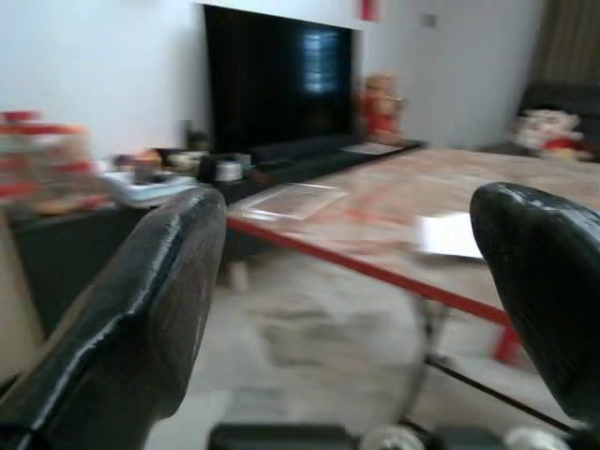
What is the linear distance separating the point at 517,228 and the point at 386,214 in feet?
1.827

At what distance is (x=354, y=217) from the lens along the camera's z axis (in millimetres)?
611

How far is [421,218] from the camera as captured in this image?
59.7 centimetres

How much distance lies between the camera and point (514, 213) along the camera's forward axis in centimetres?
8.1

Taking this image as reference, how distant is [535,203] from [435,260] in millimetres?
401

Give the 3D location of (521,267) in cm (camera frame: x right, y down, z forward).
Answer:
(4.6, 1.0, 7.9)

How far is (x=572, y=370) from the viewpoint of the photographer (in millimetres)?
68

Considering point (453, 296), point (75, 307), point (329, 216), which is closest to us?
point (75, 307)

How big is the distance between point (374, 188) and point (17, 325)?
88.9 centimetres

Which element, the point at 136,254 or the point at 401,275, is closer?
the point at 136,254

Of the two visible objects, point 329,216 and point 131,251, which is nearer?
point 131,251

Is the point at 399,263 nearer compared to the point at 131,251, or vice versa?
the point at 131,251

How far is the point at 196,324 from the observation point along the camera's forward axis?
0.075 metres

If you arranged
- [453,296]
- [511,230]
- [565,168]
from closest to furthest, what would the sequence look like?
1. [511,230]
2. [453,296]
3. [565,168]

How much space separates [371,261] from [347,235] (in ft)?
0.284

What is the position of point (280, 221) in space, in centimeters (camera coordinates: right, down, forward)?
(-2.9, 0.5, 58.5)

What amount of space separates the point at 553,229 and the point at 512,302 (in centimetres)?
2.2

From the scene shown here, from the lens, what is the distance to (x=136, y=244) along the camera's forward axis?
0.217 ft

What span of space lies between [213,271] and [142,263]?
2.7cm

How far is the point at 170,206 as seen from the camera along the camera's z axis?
77 millimetres

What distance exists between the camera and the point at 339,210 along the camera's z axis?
0.648 metres

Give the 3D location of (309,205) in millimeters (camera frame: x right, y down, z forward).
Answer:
(18, -23, 665)

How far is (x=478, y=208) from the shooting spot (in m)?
0.096
